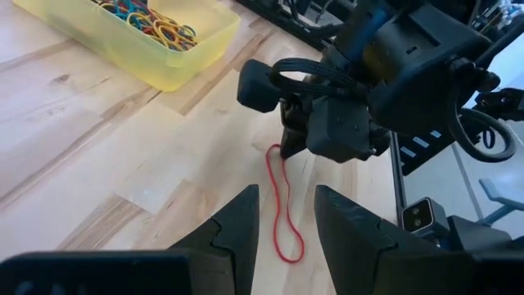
Question: Operator question: how far should I jog the arm left/right and up/down to center on the translucent yellow bin at (x=160, y=65)?
(a) right: 131 mm and up: 42 mm
(b) left: 131 mm and down: 42 mm
(c) left: 131 mm and up: 42 mm
(d) right: 131 mm and down: 42 mm
Answer: (c)

Question: How much further along its pointing direction must the tool tip go to reach the level of the translucent yellow bin at (x=160, y=65)?
(a) 901 mm
(b) 112 mm
(c) 449 mm
(d) 224 mm
Answer: (d)

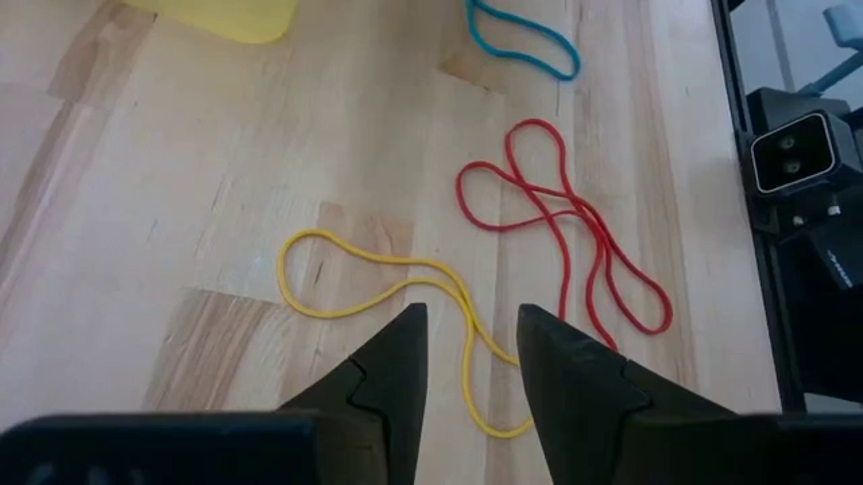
Question: Operator question: how far should I jog the arm left/right and up/down to center on the translucent yellow bin at (x=250, y=20)?
(a) left: 99 mm and down: 86 mm
(b) right: 99 mm and down: 86 mm
(c) left: 99 mm and up: 86 mm
(d) right: 99 mm and up: 86 mm
Answer: (c)

Question: How much further along its pointing direction must the tool tip go to reach the level of the translucent yellow bin at (x=250, y=20)?
(a) 980 mm
(b) 135 mm
(c) 262 mm
(d) 506 mm
Answer: (b)

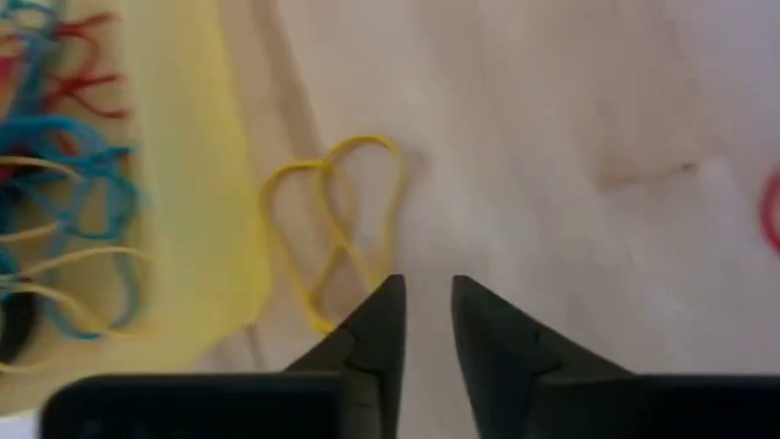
Question: How much further along its pointing direction must the tool tip go to reach the level of the translucent yellow bin at (x=204, y=284)?
(a) 35 mm
(b) 18 mm
(c) 10 mm
(d) 5 mm
Answer: (a)

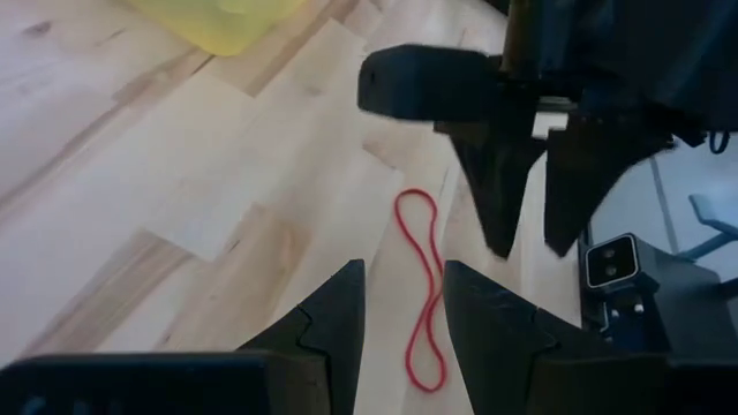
Question: How much further along its pointing direction must the tool tip go to reach the level of the translucent yellow bin at (x=221, y=24)?
(a) 133 mm
(b) 63 mm
(c) 192 mm
(d) 92 mm
Answer: (c)

